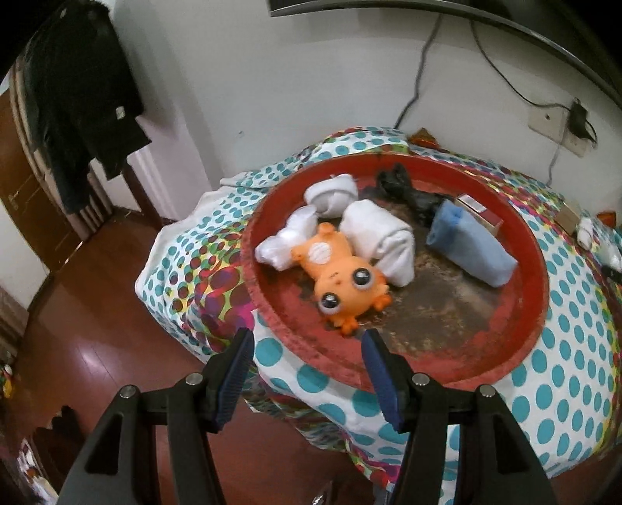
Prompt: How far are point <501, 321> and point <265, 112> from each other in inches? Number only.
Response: 26.2

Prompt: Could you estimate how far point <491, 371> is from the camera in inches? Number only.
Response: 4.4

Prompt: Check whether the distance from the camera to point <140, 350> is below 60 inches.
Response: Yes.

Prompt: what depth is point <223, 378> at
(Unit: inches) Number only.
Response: 3.0

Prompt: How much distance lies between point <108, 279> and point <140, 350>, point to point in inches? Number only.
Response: 28.6

